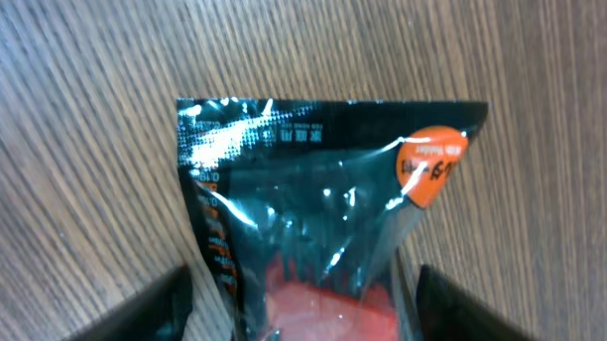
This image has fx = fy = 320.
> Tell me the distance from the viewpoint to the surface at column 258, row 46. No need to be exact. Write numbers in words.
three inches
> distance camera the surface at column 384, row 189
No need to be exact. Write numbers in words.
three inches
> ok so the surface at column 107, row 151 and the surface at column 119, row 329, which one is further away from the camera in this shot
the surface at column 107, row 151
> How much distance separates the camera from the surface at column 319, row 167? No need to be exact. Write numbers in words.
three inches
